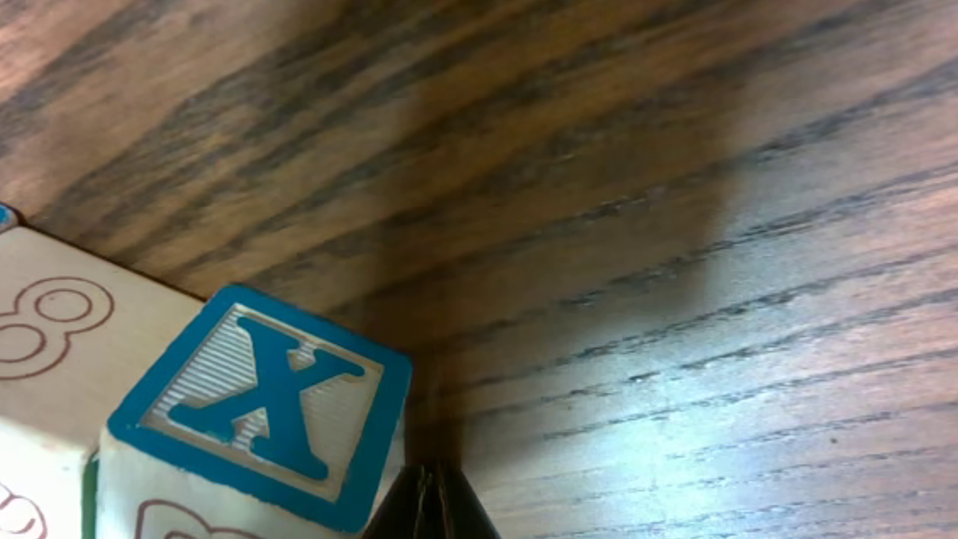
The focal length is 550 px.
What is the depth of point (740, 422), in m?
0.079
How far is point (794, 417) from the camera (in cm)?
7.7
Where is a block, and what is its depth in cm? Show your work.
Location: (246, 439)
Endpoints: (119, 407), (369, 513)
Apparent size = sqrt((369 - 119)^2 + (513 - 407)^2) = 272 px
True size ≈ 3.1 cm
Depth = focal length * true size / apparent size = 550 * 3.1 / 272 = 6.3 cm
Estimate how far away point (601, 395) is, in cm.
8.0
